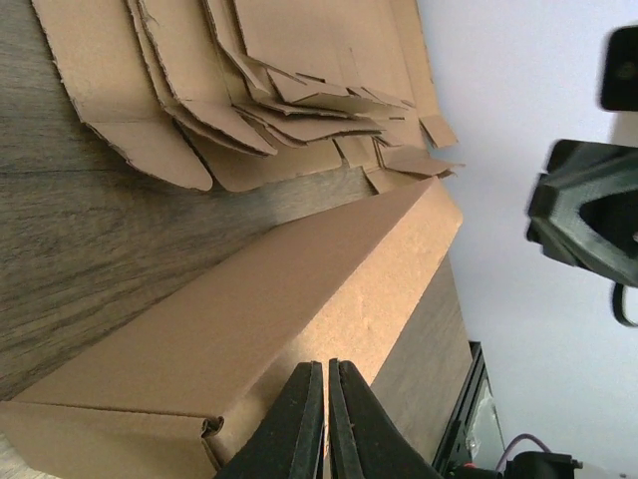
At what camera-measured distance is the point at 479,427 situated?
0.656 metres

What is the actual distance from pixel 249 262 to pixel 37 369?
0.104m

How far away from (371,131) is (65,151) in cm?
26.0

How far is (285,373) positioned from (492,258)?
0.679 metres

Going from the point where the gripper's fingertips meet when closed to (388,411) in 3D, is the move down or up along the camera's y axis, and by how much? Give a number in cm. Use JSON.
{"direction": "down", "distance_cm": 14.4}

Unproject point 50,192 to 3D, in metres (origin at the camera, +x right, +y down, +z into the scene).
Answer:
(-0.126, -0.023, 0.178)

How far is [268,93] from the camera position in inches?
11.84

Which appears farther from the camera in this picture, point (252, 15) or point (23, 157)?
point (252, 15)

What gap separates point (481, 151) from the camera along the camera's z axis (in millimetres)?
664

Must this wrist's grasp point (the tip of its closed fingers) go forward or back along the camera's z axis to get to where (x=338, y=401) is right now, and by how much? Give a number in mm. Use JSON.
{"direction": "back", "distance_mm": 24}

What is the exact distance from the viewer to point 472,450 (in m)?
0.592

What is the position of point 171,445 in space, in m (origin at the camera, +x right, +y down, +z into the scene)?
(-0.034, 0.045, 0.086)

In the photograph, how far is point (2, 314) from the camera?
0.156 metres

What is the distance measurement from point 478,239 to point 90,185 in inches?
25.41

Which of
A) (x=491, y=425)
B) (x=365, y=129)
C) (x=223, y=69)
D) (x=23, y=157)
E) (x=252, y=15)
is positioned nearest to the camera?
(x=23, y=157)

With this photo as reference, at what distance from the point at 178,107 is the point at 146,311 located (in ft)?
0.392

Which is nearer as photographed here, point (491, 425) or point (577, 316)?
point (577, 316)

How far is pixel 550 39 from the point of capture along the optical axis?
579 millimetres

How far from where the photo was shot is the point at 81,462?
0.124m

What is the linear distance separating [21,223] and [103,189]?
4.1cm

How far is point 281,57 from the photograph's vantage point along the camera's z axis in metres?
0.327

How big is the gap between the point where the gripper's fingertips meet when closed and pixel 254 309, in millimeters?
49

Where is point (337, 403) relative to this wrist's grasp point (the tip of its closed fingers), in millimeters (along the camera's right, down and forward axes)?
(2, -6, -24)

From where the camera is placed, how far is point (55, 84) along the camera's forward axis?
187mm

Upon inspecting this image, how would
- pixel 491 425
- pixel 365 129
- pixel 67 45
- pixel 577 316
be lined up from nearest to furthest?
pixel 67 45
pixel 365 129
pixel 577 316
pixel 491 425

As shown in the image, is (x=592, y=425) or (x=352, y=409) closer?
(x=352, y=409)

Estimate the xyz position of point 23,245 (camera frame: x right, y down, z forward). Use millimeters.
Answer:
(-129, 1, 166)
